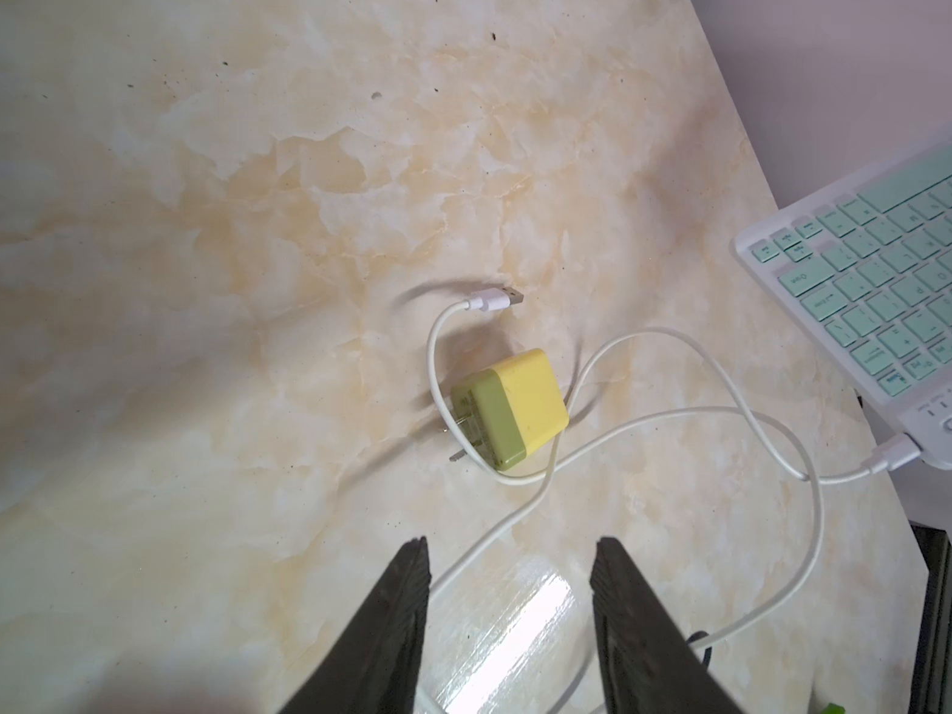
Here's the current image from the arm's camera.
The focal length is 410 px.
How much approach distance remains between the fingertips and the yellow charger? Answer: 8.8 cm
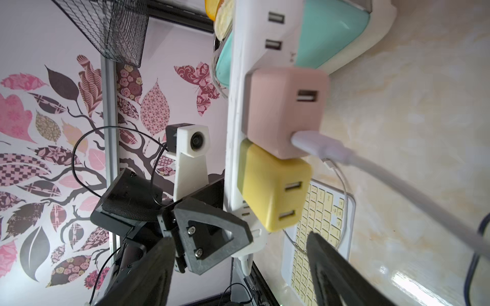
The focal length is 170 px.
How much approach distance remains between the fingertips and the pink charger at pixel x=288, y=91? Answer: 1.6 cm
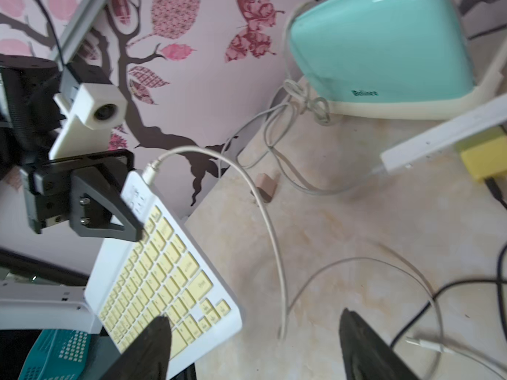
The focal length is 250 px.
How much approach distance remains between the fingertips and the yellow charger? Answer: 18.7 cm
